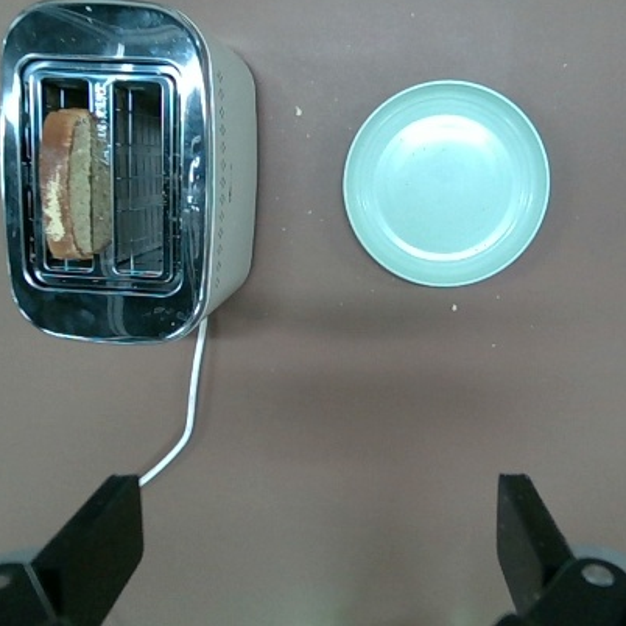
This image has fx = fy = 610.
**Which side edge of the image, left or right, would the toaster reach first if pushed sideways along the shortest route out?**
left

**If I push the toaster from its left side, will it move away from the centre or toward the centre of the photo?**
toward the centre

